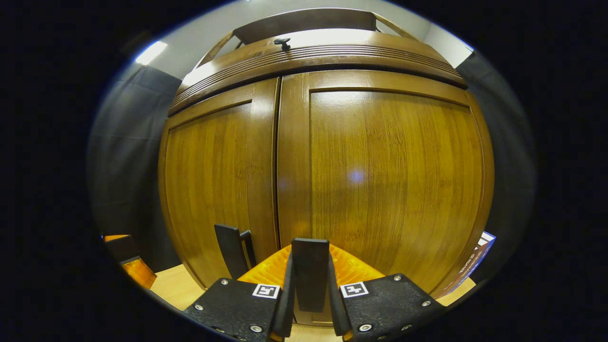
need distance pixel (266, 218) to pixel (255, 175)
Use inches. The distance separating pixel (266, 218) and pixel (255, 175) is roughly 2.1 inches.
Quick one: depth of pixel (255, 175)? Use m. Pixel (255, 175) appears at a camera distance of 0.157 metres.
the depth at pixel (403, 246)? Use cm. Relative to the camera, pixel (403, 246) sits at a depth of 12.3 centimetres.
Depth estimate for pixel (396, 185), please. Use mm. The estimated depth of pixel (396, 185) from the camera is 127 millimetres.
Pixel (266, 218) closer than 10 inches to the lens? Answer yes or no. Yes
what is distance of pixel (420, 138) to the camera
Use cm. The z-distance from the camera to pixel (420, 138) is 11.9 centimetres.
